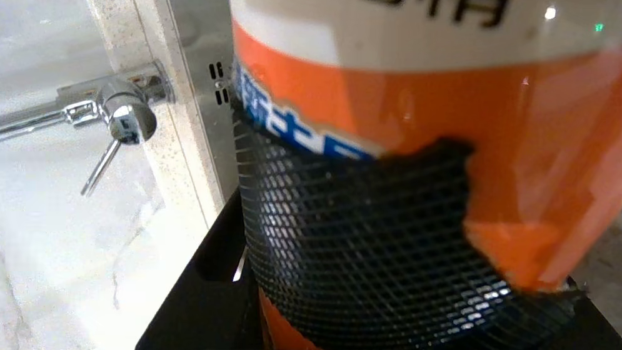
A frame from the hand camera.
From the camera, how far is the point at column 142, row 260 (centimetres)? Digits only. 64.5
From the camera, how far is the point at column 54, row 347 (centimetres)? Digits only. 62.7
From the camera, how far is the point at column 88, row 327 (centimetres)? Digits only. 64.4
